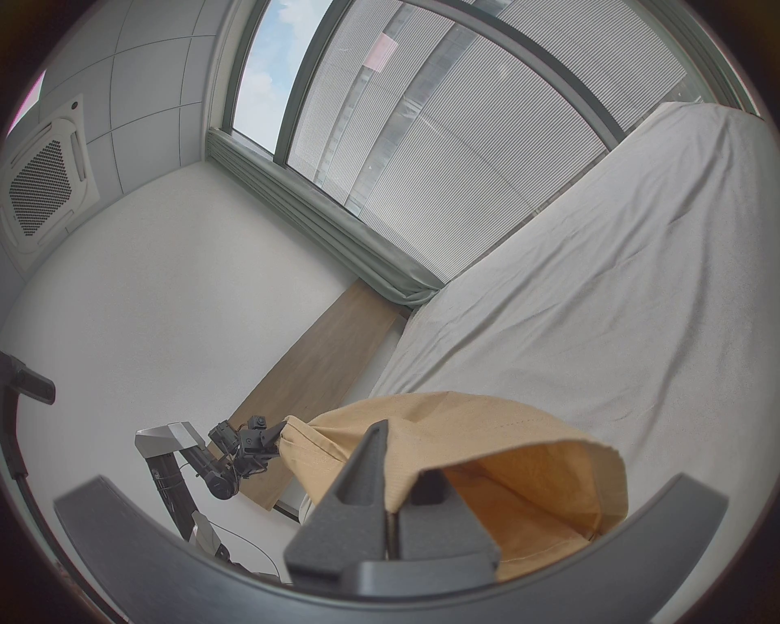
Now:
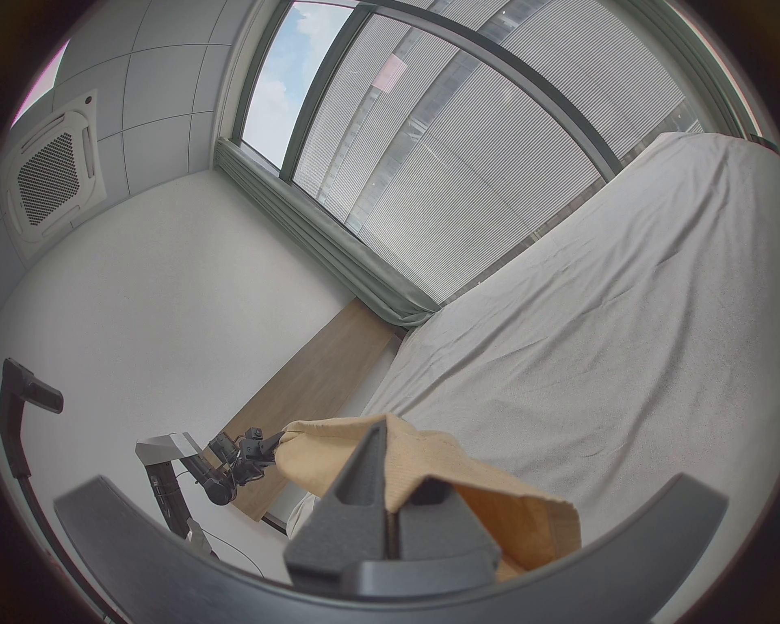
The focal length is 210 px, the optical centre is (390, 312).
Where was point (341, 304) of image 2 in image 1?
[344, 286]
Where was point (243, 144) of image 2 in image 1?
[234, 132]
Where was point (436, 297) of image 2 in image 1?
[441, 275]
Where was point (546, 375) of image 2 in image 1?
[563, 339]
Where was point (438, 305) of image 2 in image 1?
[442, 282]
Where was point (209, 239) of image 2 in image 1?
[206, 229]
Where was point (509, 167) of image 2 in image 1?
[510, 138]
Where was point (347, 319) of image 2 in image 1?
[351, 301]
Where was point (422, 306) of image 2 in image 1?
[426, 284]
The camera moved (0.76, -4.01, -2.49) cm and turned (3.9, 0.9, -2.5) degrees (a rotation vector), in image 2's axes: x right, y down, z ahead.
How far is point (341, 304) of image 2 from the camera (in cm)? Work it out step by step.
Match in image 1: (344, 286)
Lens distortion: small
Corrected for the turn = (344, 286) rotated by (-3.9, -0.9, 2.5) degrees = (342, 298)
Disparity in y = 298 - 304 = -6 px, too small to triangulate
Depth ≈ 150.8 cm
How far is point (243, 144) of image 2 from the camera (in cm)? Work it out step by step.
Match in image 1: (234, 132)
Lens distortion: too large to triangulate
Depth ≈ 147.4 cm
